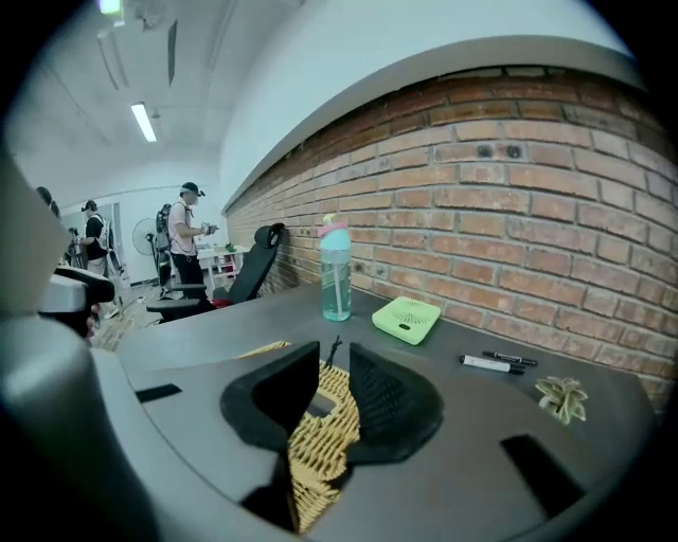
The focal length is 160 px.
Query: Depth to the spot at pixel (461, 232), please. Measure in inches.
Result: 13.5 inches
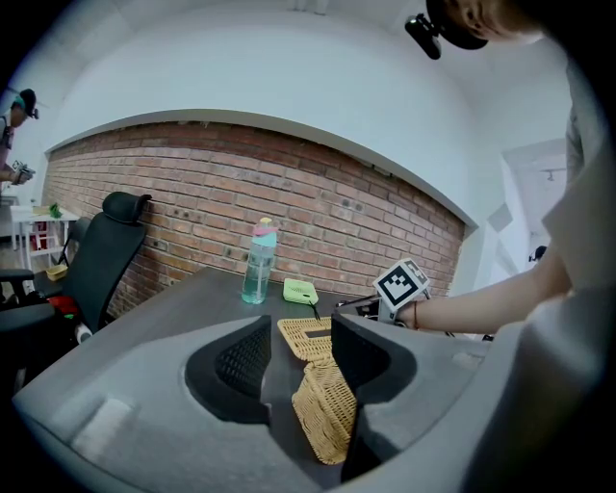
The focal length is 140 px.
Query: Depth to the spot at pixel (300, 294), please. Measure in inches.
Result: 21.1 inches
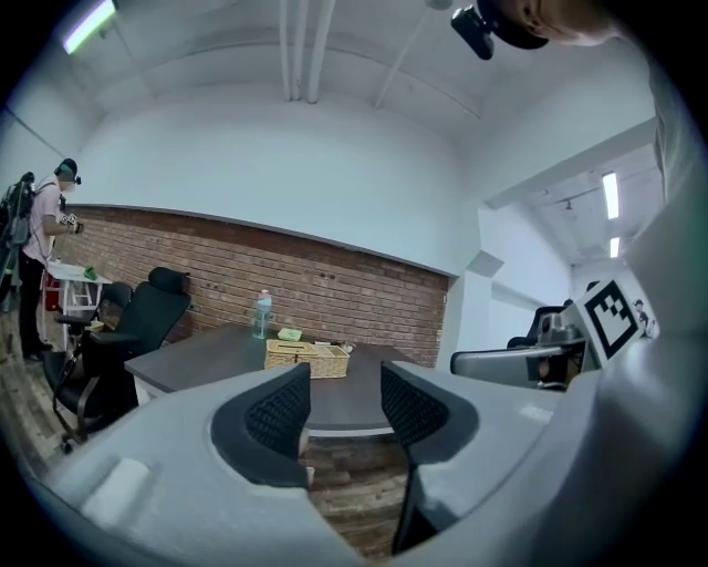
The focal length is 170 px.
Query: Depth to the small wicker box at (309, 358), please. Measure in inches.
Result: 21.7 inches
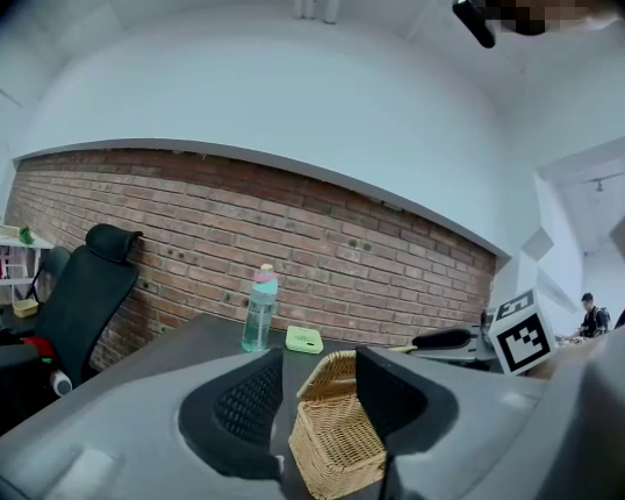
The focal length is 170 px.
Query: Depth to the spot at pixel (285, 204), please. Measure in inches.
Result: 30.0 inches
